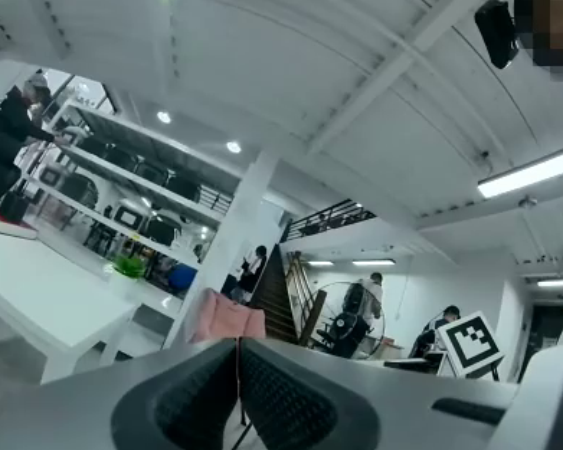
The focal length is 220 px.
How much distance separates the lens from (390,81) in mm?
1587

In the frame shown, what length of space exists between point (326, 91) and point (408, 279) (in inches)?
175.61

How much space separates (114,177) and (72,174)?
1.422ft

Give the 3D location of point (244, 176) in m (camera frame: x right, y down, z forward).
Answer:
(-0.332, -0.450, 1.945)

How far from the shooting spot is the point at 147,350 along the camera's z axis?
1.51m

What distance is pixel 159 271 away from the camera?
4.20 meters

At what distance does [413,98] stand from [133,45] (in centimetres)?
322.9

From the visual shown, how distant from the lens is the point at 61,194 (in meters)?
1.32

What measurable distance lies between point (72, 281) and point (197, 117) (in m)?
2.66

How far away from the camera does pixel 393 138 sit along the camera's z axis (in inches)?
92.52

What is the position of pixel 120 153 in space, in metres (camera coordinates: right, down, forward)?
(-1.515, -0.720, 1.688)

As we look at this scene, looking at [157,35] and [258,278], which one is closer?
[157,35]

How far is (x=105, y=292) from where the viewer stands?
68.7cm

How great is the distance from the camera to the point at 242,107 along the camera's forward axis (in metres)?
2.66

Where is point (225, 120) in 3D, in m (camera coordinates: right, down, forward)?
(-0.710, -1.424, 2.707)

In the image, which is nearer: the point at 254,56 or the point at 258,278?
the point at 254,56

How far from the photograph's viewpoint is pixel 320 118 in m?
2.51

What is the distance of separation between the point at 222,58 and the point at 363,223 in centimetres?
454.8

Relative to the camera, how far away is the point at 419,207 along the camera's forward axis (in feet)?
10.96

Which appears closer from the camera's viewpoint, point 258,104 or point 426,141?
point 426,141

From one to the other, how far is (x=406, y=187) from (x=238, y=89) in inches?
103.25

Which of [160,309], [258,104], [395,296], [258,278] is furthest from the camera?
[395,296]

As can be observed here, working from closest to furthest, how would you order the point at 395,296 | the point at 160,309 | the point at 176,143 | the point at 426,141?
the point at 160,309 → the point at 176,143 → the point at 426,141 → the point at 395,296
